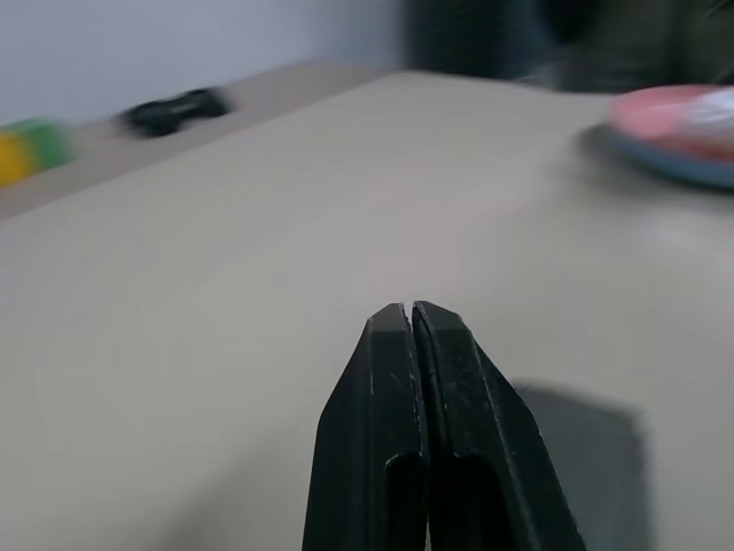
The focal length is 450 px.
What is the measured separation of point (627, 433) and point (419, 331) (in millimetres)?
136

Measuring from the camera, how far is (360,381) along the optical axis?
6.9 cm

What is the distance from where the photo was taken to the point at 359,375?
2.77 inches

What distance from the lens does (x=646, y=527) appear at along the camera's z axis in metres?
0.14

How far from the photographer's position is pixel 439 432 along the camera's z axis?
6.1 centimetres

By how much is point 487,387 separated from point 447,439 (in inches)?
0.47

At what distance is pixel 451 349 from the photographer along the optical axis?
0.07m

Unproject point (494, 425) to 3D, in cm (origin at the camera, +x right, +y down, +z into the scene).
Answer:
(1.7, 2.0, 6.2)

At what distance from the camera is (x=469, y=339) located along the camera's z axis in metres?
0.08

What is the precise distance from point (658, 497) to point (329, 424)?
0.14 m

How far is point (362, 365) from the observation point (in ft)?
0.24

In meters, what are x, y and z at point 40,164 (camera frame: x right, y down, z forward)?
(-0.327, -0.113, 0.447)

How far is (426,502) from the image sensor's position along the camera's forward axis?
2.42 inches

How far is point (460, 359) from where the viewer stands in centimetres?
7.1

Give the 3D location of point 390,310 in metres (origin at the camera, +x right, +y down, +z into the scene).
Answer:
(0.004, 0.006, 0.088)
